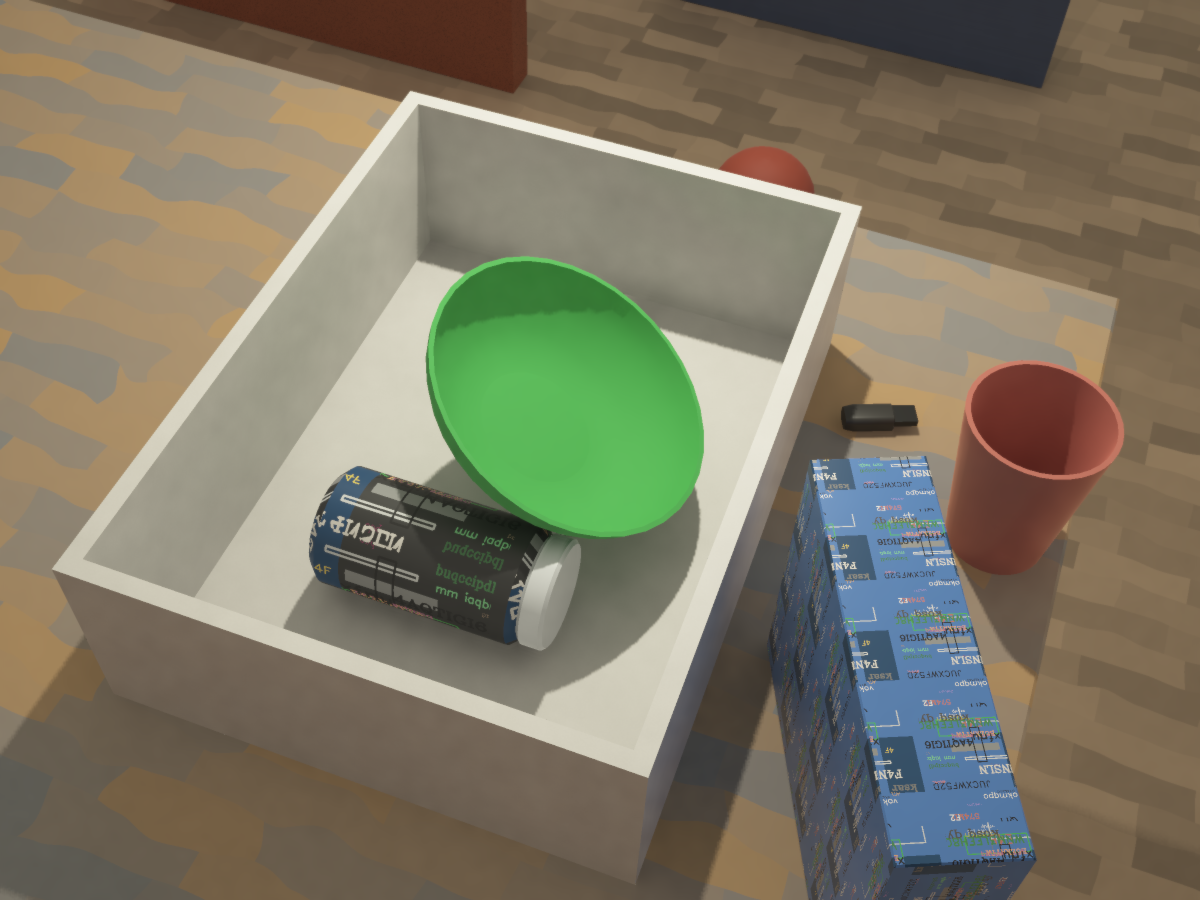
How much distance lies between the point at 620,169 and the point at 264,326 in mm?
247

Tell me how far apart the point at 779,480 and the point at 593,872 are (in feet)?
0.879

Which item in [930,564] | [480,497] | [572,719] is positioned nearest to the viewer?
[930,564]

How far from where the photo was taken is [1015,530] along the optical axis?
773 mm

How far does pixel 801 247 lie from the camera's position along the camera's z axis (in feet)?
2.840

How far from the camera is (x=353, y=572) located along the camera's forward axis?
2.456 ft

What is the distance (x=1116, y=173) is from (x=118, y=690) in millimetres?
1941

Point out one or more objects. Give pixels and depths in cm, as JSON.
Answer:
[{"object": "cup", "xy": [1034, 436], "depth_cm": 81.1}, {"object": "bowl", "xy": [563, 399], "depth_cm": 82.4}]

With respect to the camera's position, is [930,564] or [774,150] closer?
[930,564]

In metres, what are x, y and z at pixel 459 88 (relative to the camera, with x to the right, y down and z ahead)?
(-0.237, -0.609, 2.334)

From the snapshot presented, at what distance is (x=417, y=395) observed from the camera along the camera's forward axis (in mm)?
888

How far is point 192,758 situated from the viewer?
0.729 meters

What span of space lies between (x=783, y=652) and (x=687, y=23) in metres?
1.943

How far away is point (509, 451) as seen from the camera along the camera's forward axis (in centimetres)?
78.5

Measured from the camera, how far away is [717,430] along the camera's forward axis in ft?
2.877

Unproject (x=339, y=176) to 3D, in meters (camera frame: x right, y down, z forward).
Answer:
(-0.193, -0.202, 1.025)

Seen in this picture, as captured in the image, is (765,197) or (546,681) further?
(765,197)

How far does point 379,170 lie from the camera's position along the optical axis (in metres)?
0.862
